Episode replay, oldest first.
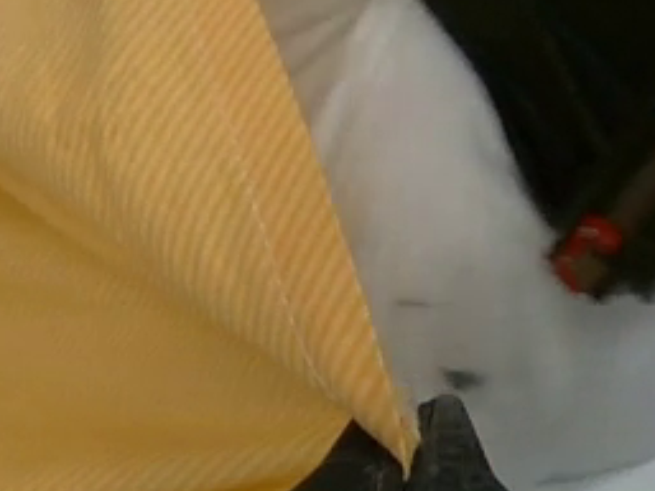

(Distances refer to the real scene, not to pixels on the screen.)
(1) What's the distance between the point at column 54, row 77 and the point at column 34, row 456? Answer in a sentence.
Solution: The point at column 54, row 77 and the point at column 34, row 456 are 7.1 cm apart.
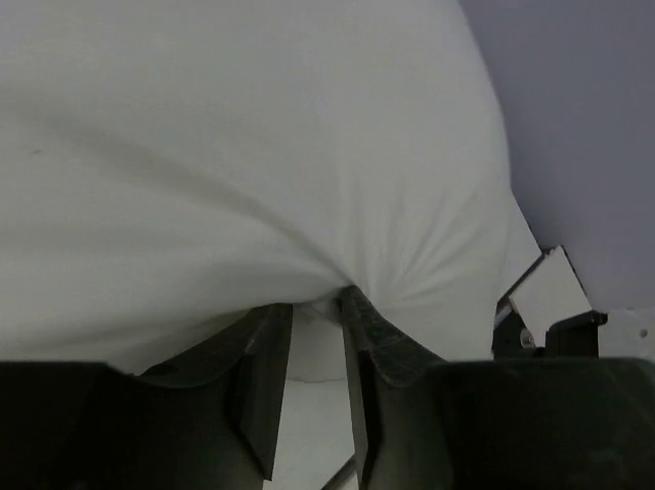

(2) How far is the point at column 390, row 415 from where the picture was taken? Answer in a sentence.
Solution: In camera coordinates, the point at column 390, row 415 has a depth of 5.2 cm.
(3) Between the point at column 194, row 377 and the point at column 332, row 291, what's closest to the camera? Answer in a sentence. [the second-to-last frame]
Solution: Of the point at column 194, row 377 and the point at column 332, row 291, the camera is closer to the point at column 332, row 291.
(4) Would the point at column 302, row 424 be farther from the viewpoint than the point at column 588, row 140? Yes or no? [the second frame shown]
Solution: No
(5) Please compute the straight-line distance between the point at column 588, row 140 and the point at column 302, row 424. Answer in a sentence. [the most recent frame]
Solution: distance from the point at column 588, row 140 to the point at column 302, row 424 is roughly 53.8 cm
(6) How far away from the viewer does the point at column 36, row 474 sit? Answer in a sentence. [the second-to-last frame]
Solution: The point at column 36, row 474 is at a depth of 19.2 cm.
